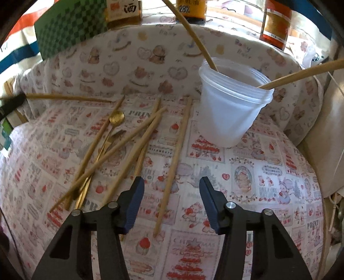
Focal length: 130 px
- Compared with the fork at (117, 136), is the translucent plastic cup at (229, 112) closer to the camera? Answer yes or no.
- yes
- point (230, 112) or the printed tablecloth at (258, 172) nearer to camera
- point (230, 112)
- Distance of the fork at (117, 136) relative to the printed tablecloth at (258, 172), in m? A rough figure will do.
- 0.22 m
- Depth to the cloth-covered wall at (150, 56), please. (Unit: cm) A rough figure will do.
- 19 cm
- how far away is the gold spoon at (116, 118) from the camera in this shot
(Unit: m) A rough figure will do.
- 0.20 m
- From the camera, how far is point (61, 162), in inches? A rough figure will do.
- 6 in
